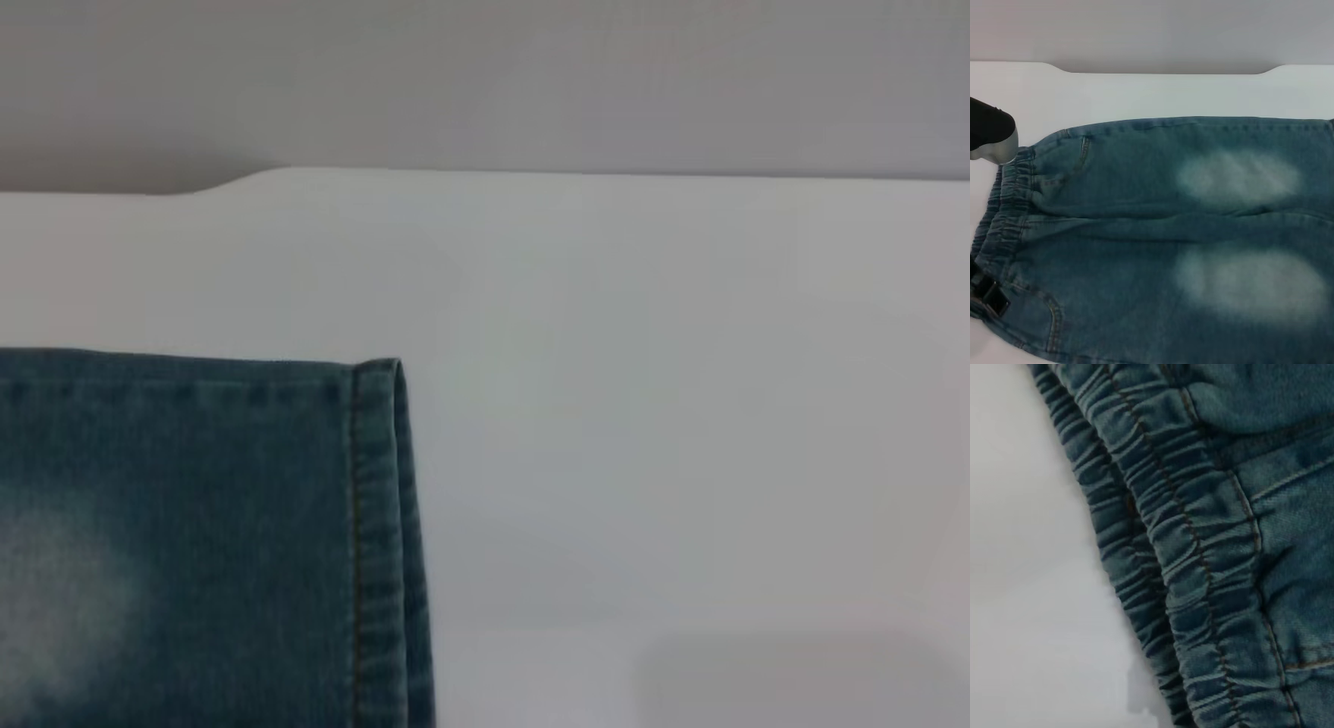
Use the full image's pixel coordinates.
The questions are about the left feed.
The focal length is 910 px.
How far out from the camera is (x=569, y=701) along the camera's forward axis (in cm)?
29.0

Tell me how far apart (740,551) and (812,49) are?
8.88 inches

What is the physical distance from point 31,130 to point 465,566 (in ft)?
0.985

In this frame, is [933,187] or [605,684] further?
[933,187]

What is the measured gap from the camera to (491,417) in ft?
1.182

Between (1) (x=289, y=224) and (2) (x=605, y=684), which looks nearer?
(2) (x=605, y=684)

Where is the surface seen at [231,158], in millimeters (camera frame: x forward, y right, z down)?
(448, -128, -101)

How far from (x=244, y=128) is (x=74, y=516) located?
201mm

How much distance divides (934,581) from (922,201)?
21.9 cm

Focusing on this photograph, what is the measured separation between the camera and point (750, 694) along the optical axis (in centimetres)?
29.5

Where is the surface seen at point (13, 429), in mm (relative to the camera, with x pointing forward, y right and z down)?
(342, -178, 24)

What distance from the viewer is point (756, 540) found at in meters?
0.331

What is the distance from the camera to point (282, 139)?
0.440 meters

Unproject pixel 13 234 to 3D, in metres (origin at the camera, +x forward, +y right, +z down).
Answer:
(0.412, -0.214, -0.059)

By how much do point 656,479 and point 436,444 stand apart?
8.4cm

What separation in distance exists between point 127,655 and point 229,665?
3.2 cm

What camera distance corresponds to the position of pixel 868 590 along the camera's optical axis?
321 mm

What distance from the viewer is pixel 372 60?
1.328 ft

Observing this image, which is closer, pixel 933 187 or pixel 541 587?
pixel 541 587

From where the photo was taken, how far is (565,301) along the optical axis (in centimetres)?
40.5

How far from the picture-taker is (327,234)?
0.425 m
